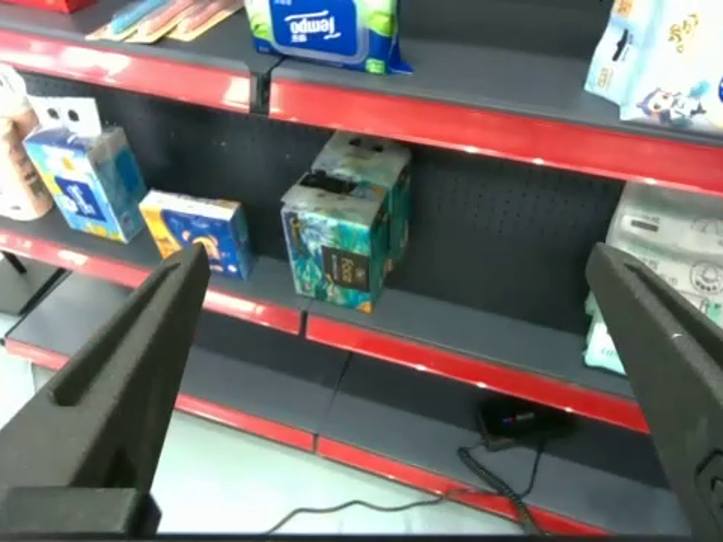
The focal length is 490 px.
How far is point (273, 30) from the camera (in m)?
0.51
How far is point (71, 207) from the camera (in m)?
0.84
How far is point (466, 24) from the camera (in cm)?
60.5
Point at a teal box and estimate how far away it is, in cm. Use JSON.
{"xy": [88, 170], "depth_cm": 77.3}
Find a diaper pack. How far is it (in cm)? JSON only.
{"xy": [707, 66], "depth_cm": 39.5}
